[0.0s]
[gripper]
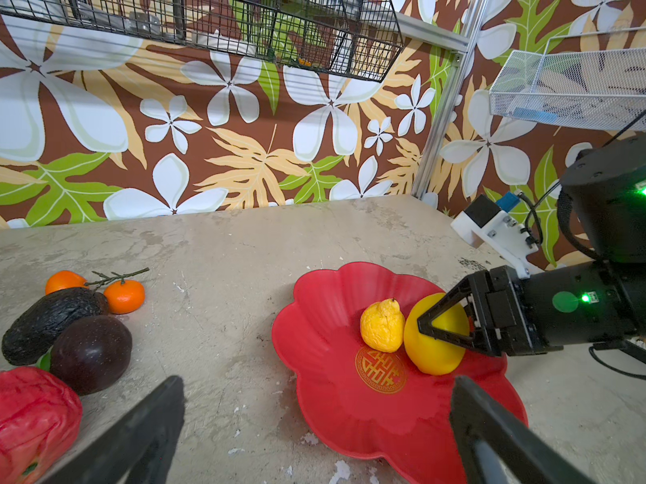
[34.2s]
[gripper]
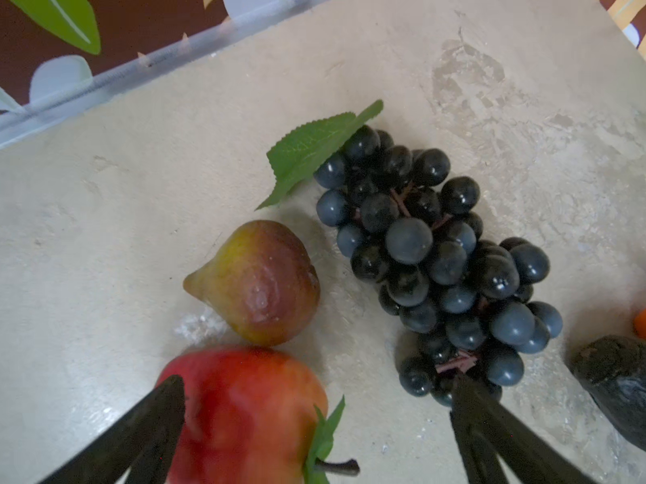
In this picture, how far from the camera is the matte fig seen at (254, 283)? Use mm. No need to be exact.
101 millimetres or so.
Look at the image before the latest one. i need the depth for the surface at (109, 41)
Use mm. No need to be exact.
Estimated at 405 millimetres.
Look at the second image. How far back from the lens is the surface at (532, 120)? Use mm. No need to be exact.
The surface at (532, 120) sits about 219 millimetres away.
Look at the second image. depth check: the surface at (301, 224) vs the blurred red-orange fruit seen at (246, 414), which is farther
Farther: the surface at (301, 224)
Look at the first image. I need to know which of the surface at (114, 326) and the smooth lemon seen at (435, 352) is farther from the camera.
It would be the smooth lemon seen at (435, 352).
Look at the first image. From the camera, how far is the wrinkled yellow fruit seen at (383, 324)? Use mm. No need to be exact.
It's roughly 322 millimetres from the lens.
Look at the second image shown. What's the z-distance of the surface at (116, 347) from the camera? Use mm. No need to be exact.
Close to 127 millimetres.
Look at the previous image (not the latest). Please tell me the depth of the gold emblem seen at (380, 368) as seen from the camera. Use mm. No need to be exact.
Looks like 319 millimetres.
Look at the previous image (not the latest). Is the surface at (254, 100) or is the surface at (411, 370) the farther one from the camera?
The surface at (254, 100) is deeper.
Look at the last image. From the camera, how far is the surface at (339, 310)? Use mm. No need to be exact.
I'd say 154 millimetres.
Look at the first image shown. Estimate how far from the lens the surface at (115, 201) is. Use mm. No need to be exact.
509 millimetres.
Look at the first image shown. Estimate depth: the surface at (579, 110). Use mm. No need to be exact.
That's 527 millimetres.
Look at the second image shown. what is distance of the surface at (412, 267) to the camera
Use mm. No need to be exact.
I'd estimate 118 millimetres.
